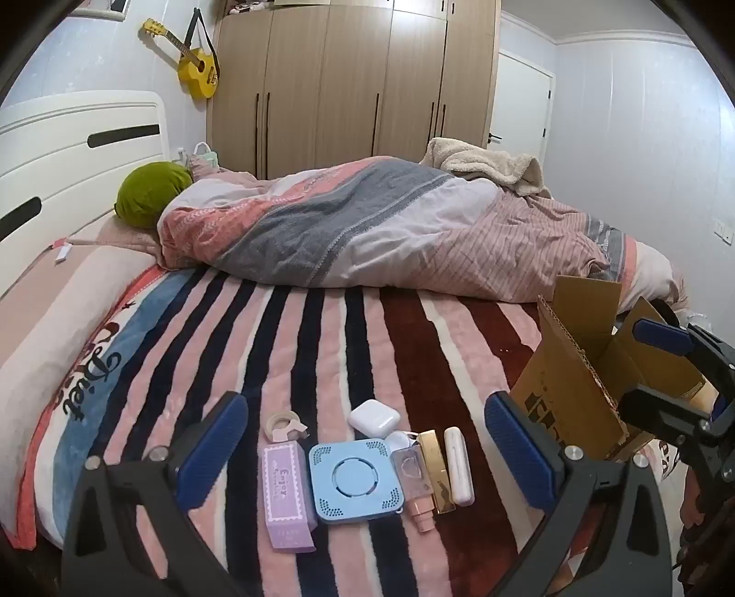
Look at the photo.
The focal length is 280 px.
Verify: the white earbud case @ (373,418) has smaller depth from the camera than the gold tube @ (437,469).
no
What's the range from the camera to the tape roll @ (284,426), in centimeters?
27.9 cm
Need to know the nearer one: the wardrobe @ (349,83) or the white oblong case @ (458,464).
the white oblong case
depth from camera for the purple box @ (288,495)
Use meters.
0.197 m
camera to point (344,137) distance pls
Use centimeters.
169.5 cm
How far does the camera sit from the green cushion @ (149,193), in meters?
0.475 m
